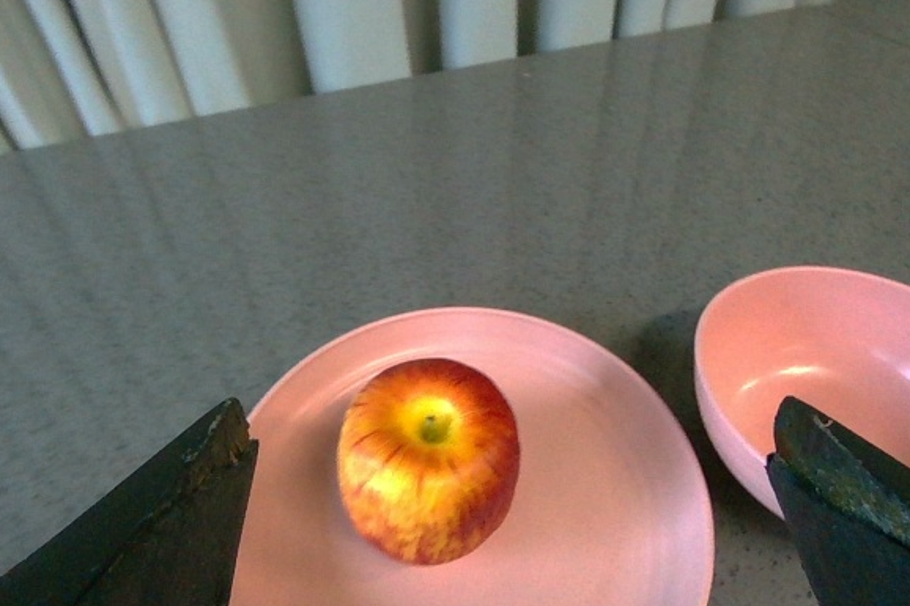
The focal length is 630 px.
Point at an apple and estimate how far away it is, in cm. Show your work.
Location: (430, 438)
Edge pixels: (428, 359), (428, 564)
Apparent size = 564 - 359 = 205 px
Real size ~ 7.3 cm
Depth = focal length * real size / apparent size = 630 * 7.3 / 205 = 22.4 cm
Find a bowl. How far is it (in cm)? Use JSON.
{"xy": [843, 340], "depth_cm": 30.1}
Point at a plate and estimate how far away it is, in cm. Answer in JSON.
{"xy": [602, 553], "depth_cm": 24.9}
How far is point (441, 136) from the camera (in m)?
0.517
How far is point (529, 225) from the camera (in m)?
0.422
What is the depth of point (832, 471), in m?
0.084
